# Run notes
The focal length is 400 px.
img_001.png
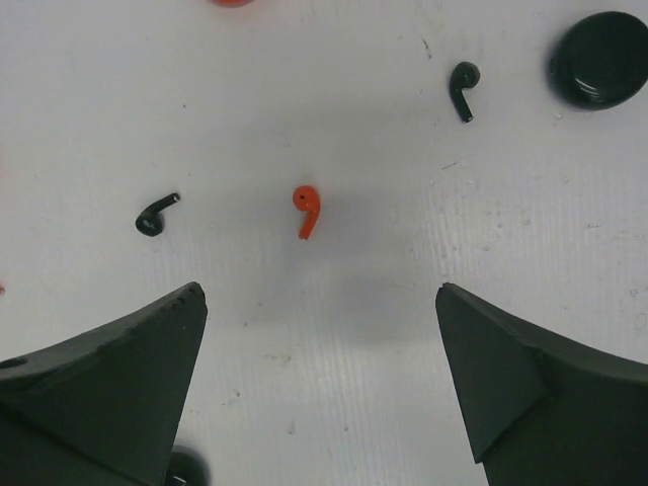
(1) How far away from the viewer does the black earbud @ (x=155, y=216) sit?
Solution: 24.6 cm
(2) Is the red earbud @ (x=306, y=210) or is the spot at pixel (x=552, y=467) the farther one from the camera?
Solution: the red earbud @ (x=306, y=210)
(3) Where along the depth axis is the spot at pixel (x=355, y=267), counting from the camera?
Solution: 24.5 cm
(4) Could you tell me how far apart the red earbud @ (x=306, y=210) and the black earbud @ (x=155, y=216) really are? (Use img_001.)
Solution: 9.5 cm
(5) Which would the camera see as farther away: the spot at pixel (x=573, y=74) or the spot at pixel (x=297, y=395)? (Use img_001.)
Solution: the spot at pixel (x=297, y=395)
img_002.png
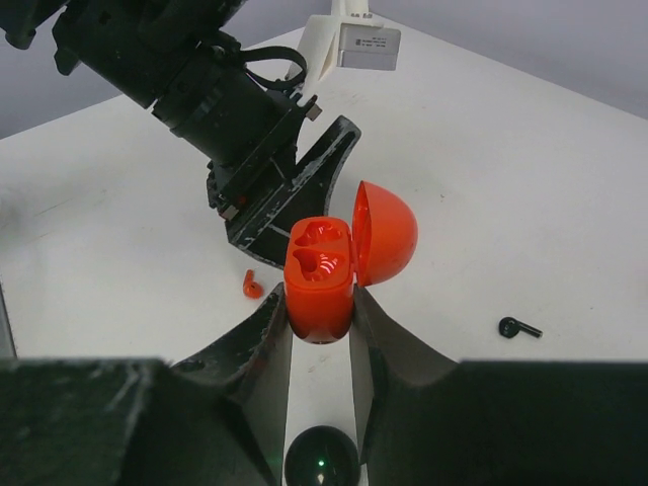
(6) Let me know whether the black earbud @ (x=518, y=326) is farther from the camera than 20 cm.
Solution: yes
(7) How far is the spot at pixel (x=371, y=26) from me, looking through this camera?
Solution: 23.2 cm
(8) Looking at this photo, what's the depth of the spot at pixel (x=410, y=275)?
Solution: 35.6 cm
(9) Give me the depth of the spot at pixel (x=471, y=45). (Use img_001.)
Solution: 22.6 cm
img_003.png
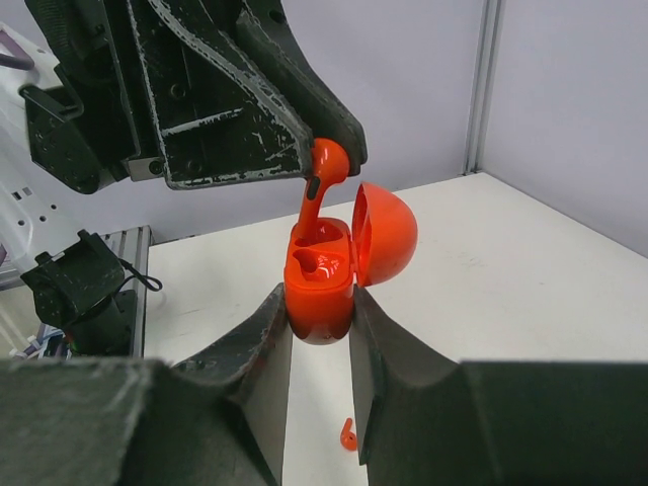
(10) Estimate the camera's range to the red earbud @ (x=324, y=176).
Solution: 11.9 cm
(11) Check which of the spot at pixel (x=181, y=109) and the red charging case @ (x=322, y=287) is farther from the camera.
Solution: the spot at pixel (x=181, y=109)
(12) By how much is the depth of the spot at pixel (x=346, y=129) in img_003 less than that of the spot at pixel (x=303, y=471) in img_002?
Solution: 11.7 cm
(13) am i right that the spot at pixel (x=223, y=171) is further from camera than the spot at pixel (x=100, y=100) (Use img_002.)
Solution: no
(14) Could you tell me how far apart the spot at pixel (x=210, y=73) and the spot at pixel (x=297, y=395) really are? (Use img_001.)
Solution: 21.1 cm
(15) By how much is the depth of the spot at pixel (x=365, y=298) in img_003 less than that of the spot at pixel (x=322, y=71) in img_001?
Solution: 10.9 cm
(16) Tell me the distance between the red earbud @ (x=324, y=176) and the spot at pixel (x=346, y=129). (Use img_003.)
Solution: 1.7 cm
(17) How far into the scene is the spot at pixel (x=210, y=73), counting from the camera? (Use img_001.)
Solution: 24.0 cm
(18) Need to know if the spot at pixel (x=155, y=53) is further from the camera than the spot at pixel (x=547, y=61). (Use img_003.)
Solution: no
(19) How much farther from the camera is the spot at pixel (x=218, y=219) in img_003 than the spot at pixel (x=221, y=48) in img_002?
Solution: 58.5 cm
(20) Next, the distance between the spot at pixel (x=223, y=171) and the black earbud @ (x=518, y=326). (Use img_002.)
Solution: 25.0 cm
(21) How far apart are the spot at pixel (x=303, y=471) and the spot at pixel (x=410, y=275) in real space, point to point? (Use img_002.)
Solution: 18.4 cm
